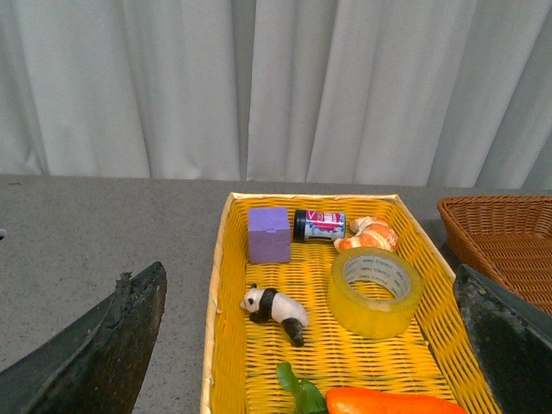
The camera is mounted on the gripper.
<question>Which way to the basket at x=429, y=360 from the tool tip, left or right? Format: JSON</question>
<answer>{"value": "right"}</answer>
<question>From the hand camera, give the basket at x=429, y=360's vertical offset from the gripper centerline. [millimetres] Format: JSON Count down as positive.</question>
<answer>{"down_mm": 267}</answer>
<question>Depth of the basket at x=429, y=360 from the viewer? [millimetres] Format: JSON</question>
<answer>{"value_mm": 382}</answer>
